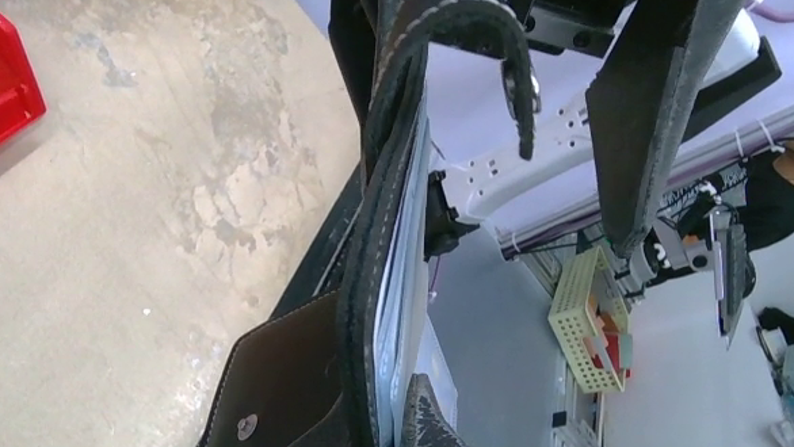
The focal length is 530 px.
* **TCP to the red tray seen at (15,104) along tool axis:** 272 millimeters
